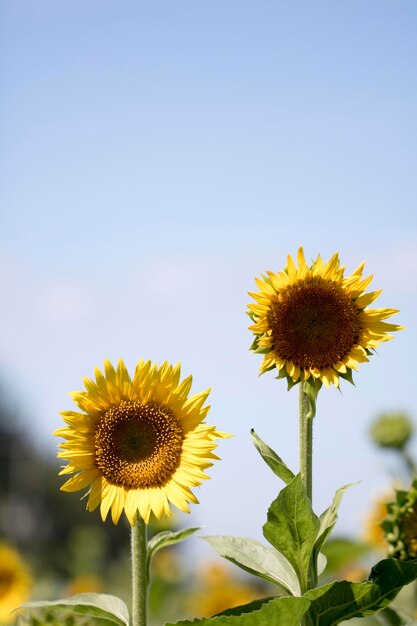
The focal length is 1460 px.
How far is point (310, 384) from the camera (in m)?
1.61
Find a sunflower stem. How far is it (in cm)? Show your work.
Location: (306, 476)
Edge pixels: (302, 382), (310, 624)
Span in pixels = √((310 - 302)² + (624 - 382)²) = 242 px
Physical span ≈ 25.8 cm
Depth = focal length × physical span / span in pixels = 1460 × 25.8 / 242 = 155.7 cm
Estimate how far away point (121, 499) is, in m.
1.59
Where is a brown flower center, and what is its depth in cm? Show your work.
Location: (313, 324)
Edge pixels: (272, 339), (355, 308)
Span in pixels = √((355 - 272)² + (339 - 308)²) = 89 px
Physical span ≈ 10.1 cm
Depth = focal length × physical span / span in pixels = 1460 × 10.1 / 89 = 165.7 cm
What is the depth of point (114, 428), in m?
1.62
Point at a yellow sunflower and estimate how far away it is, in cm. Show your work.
Location: (138, 442)
Edge pixels: (104, 518), (170, 366)
Span in pixels = √((170 - 104)² + (518 - 366)²) = 166 px
Physical span ≈ 18.3 cm
Depth = focal length × physical span / span in pixels = 1460 × 18.3 / 166 = 161.0 cm
